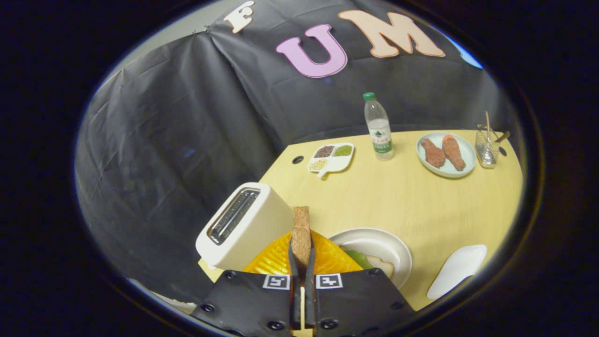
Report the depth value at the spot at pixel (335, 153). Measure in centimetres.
Looks like 54.6 cm.
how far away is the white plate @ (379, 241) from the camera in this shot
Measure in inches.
9.5 in.
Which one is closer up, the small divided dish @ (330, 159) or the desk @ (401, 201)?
The desk is closest.
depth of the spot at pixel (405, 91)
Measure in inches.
It's roughly 16.7 in from the lens.
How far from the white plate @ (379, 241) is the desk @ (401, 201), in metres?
0.130 m or so.
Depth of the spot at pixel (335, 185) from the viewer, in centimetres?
Somewhere near 44.5 cm.
